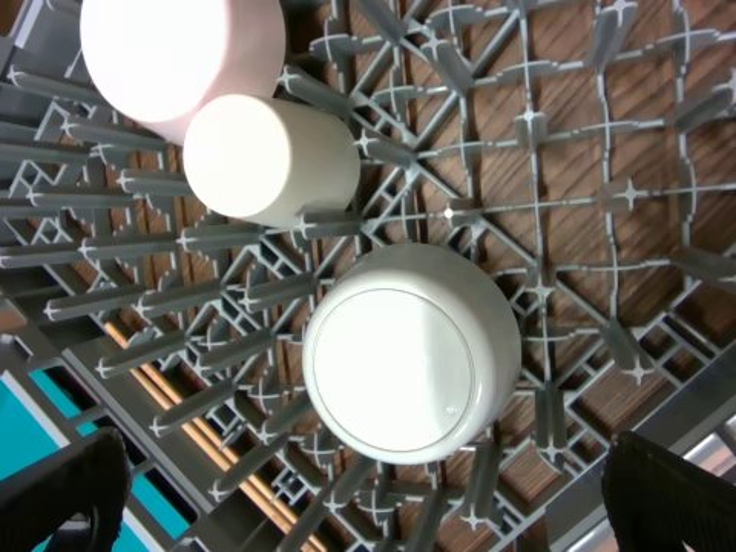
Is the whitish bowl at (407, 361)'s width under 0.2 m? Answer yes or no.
Yes.
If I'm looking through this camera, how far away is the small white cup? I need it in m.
0.227 m.
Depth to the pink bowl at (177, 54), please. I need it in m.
0.258 m.
